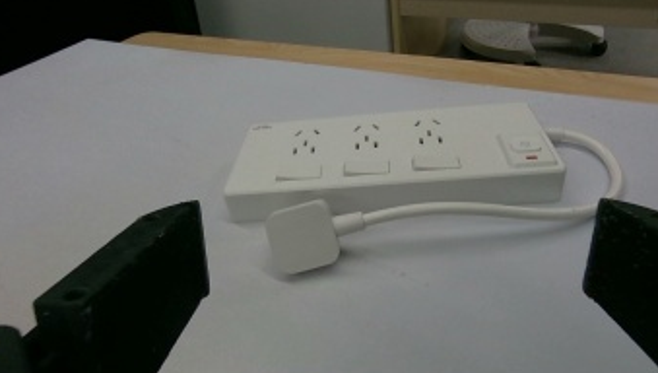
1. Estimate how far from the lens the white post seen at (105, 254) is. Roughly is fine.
I don't see the white post anywhere in the frame.
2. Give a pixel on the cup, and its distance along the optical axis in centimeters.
I can't find the cup in this picture.
